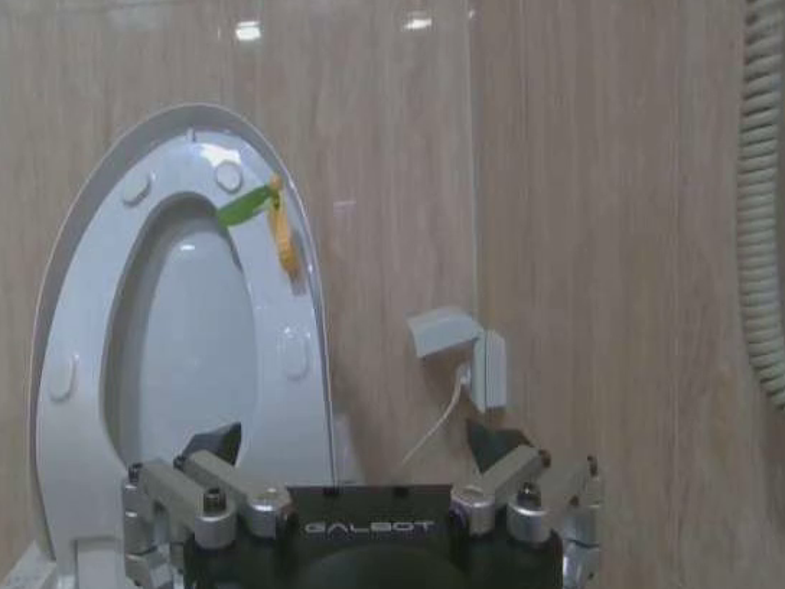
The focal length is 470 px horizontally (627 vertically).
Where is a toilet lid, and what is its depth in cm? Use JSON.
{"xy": [178, 329], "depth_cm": 65.5}
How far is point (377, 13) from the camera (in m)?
0.914
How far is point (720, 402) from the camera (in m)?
0.357
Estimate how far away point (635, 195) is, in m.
0.449
